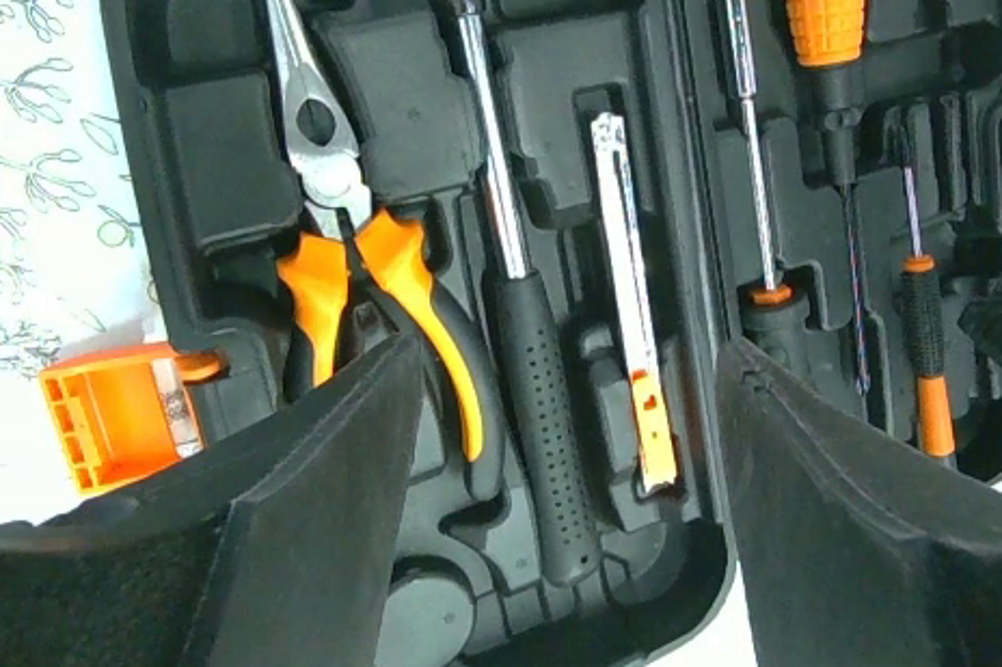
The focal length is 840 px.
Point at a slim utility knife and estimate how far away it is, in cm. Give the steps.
Position in the image: (629, 303)
Edge pixels: (604, 112), (660, 488)
Apparent size = √((660 - 604)² + (488 - 112)²) = 380 px
True size ≈ 12.3 cm
Depth = focal length × true size / apparent size = 840 × 12.3 / 380 = 27.2 cm
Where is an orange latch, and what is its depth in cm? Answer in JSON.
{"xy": [106, 428], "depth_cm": 22.0}
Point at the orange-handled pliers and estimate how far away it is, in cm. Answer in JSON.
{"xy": [400, 264], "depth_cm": 22.6}
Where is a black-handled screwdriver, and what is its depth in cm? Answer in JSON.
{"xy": [754, 173], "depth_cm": 27.3}
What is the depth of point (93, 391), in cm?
21.7
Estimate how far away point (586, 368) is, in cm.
26.2
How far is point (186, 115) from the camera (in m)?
0.198
